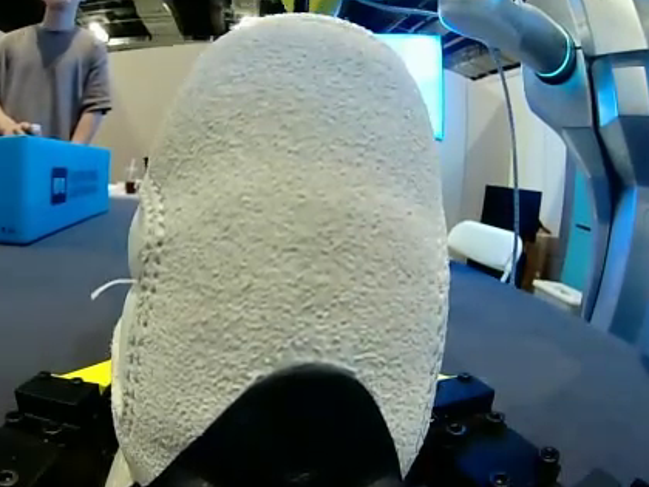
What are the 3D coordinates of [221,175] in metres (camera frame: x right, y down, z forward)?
(-0.019, -0.013, 0.058)

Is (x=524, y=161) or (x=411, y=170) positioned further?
(x=524, y=161)

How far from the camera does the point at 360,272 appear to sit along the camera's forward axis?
0.059 metres

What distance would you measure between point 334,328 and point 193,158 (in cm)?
4.2

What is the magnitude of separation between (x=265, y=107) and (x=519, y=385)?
0.695 ft

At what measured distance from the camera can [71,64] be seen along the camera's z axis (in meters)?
0.675

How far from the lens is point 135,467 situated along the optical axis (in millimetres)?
49

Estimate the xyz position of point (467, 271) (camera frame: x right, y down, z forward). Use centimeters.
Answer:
(22.2, 4.3, 47.0)

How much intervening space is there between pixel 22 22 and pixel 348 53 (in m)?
5.352

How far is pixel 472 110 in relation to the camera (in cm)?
241.7

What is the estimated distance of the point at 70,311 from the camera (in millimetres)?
173

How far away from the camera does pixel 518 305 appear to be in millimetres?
329

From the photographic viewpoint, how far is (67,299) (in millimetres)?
188

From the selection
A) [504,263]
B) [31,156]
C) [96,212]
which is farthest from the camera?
[504,263]

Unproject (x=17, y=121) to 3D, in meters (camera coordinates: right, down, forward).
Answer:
(-0.900, -0.377, 0.604)

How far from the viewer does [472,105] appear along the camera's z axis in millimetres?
2410

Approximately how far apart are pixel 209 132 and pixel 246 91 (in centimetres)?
1.1

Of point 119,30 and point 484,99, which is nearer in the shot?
point 484,99

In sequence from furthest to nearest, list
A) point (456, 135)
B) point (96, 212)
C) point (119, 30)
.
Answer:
1. point (119, 30)
2. point (456, 135)
3. point (96, 212)

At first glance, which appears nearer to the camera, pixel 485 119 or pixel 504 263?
pixel 504 263

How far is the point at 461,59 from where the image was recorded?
355.0 cm

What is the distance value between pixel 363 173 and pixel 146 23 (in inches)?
234.50

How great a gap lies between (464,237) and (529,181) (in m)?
1.819
